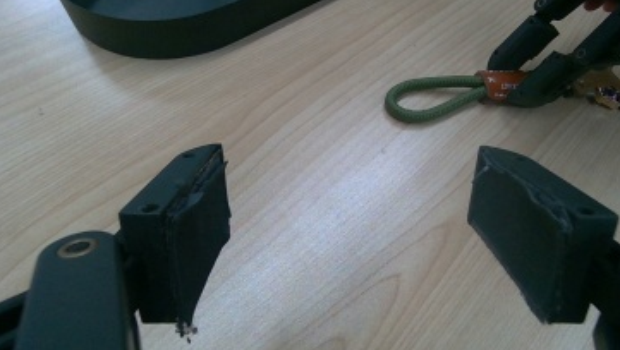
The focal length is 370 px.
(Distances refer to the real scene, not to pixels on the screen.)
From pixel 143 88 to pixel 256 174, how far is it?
0.097 metres

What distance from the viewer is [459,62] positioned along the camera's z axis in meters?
0.258

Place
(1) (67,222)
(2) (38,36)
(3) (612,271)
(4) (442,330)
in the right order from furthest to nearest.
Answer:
(2) (38,36) > (1) (67,222) > (4) (442,330) > (3) (612,271)

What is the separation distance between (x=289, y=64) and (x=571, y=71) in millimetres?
170

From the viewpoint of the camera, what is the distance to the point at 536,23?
8.92 inches

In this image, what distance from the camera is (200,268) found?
0.297 ft

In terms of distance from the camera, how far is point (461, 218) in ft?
0.631

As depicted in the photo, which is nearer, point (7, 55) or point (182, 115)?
point (182, 115)

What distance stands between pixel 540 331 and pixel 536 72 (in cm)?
14.6

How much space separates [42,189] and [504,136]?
0.261 m

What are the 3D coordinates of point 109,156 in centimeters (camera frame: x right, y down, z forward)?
(-11.0, -1.0, 20.7)

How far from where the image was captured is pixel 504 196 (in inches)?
3.46

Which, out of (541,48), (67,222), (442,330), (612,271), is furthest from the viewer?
(541,48)

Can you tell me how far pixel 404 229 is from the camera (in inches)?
7.43

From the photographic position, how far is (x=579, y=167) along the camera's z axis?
0.213 meters

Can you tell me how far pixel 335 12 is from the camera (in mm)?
283

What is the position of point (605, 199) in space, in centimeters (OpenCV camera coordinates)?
(16.7, 1.4, 20.1)

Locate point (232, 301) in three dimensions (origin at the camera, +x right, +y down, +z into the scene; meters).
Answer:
(-0.034, 0.057, 0.168)

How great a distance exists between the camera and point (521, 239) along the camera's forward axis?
0.271 ft

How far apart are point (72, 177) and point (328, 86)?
15.5 centimetres

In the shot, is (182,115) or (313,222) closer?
(313,222)

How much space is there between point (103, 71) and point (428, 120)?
0.684 feet

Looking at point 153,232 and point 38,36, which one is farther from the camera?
point 38,36
